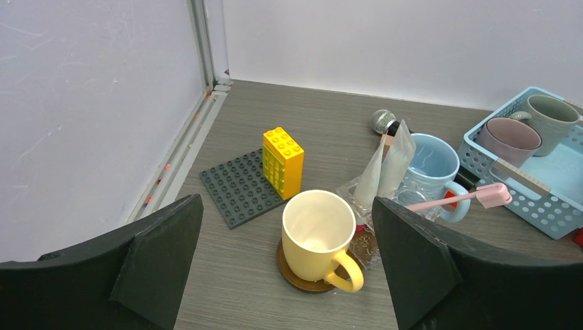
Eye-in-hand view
Which is closer to the manipulator's fingertips, the pink toothbrush at (492, 195) or the blue mug at (434, 166)? Use a full sentence.
If you compare the pink toothbrush at (492, 195) and the blue mug at (434, 166), the one nearest the gripper jaws is the pink toothbrush.
right shift needed to reach the yellow mug at (318, 229)? Reply YES or NO.
YES
Given the gripper's current pointing direction, how far ahead of the fingertips is the yellow mug at (318, 229), in inches? Use a full sentence.
Measured along the approach axis, the fingertips are short of the yellow mug at (318, 229) by 4 inches.
